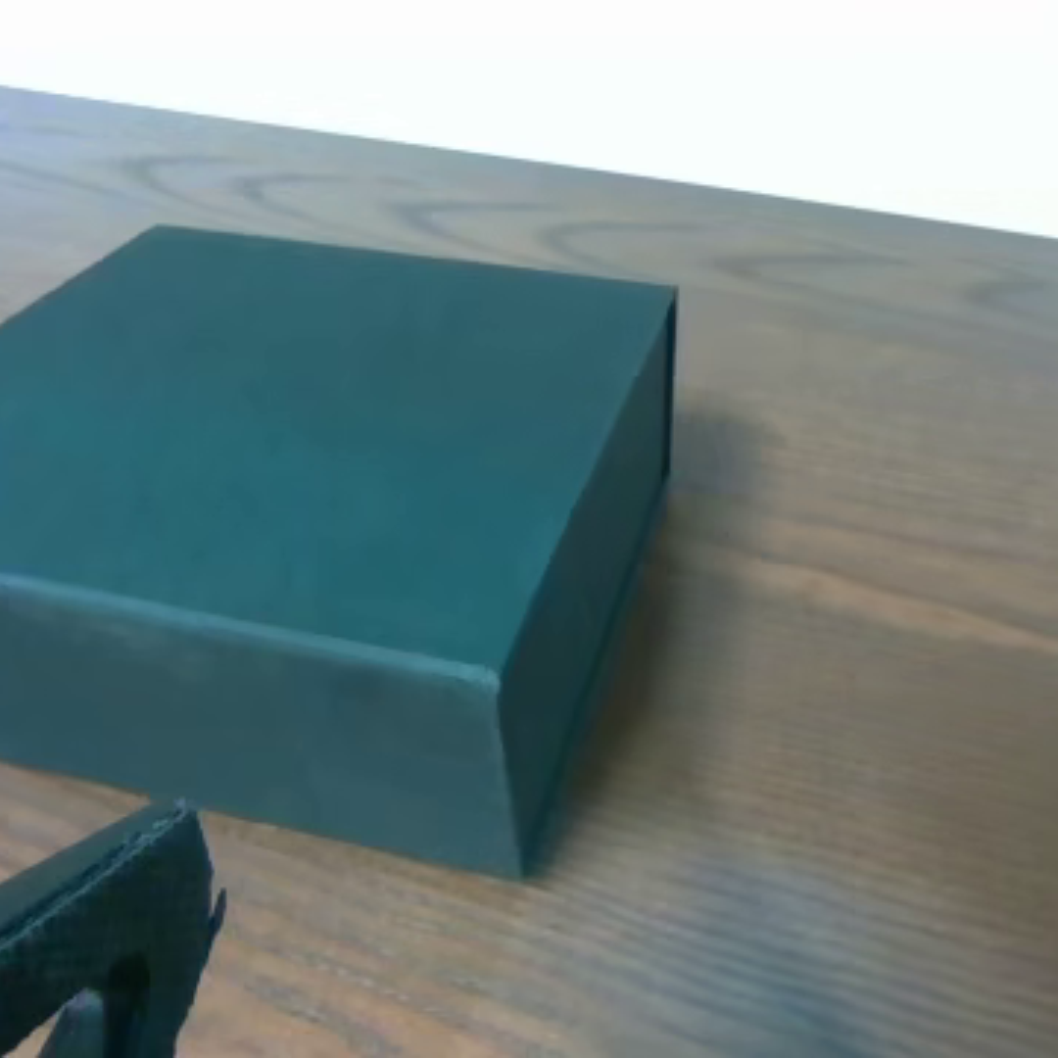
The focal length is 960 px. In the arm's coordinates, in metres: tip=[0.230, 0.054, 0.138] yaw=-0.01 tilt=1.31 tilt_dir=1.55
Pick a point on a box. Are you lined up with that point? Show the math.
Box: pixel (213, 556)
Going straight down, the gripper lands: below the picture
Error right in the picture ≈ -0.101 m
Error up in the picture ≈ 0.111 m
Picture right, in the arm's axes = (cos(yaw), sin(yaw)) = (cos(-0.01), sin(-0.01)) = (1.000, -0.010)
Picture up, in the arm's axes = (-sin(yaw), cos(yaw)) = (0.010, 1.000)
Move = error right * picture right + error up * picture up = -0.101 * (1.000, -0.010) + 0.111 * (0.010, 1.000) = (-0.100, 0.112) m
New position = tip + move = (0.230, 0.054) + (-0.100, 0.112) = (0.130, 0.166) m
Distance to move = sqrt((-0.100)^2 + 0.112^2) = 0.150 m
Lined up (within 0.02 m)? 0.150 >= 0.02, so no
